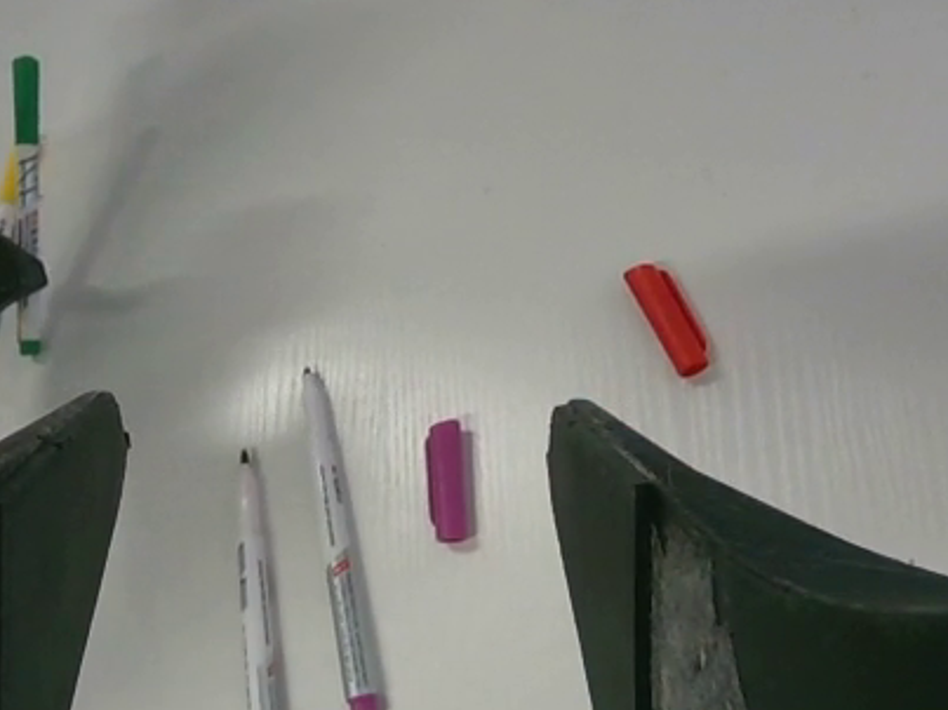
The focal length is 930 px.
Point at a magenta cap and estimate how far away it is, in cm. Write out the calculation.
Position in the image: (450, 501)
Opposite edges: (446, 422), (452, 541)
Apparent size = √((452 - 446)² + (541 - 422)²) = 119 px
Physical size ≈ 4.2 cm
Distance from the camera = focal length · physical size / apparent size = 930 · 4.2 / 119 = 32.8 cm
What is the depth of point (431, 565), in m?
0.322
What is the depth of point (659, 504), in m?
0.096
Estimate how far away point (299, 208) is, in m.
0.407
